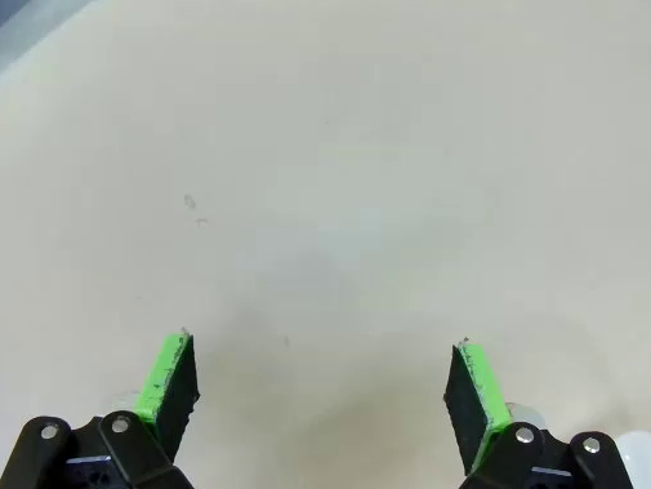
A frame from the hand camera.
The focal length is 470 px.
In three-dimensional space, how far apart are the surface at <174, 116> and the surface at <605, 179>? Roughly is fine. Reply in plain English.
Straight-line distance, the surface at <174, 116> to the surface at <605, 179>: 25 cm.
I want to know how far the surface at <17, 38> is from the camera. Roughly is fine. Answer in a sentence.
The depth of the surface at <17, 38> is 123 cm.
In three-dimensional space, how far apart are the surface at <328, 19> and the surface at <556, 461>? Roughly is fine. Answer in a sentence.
A straight line from the surface at <328, 19> to the surface at <556, 461> would be 25 cm long.
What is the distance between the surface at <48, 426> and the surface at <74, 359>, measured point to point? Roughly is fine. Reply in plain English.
Straight-line distance, the surface at <48, 426> to the surface at <74, 359>: 19 cm.
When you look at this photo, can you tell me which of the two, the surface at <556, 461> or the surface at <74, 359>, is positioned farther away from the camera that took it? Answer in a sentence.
For the surface at <556, 461> versus the surface at <74, 359>, the deeper object is the surface at <74, 359>.
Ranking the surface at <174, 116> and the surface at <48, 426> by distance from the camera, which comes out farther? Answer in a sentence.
In terms of distance to the camera, between the surface at <174, 116> and the surface at <48, 426> the larger belongs to the surface at <174, 116>.
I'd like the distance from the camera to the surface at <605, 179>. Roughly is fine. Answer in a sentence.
Looking through the camera, the surface at <605, 179> is about 23 cm away.
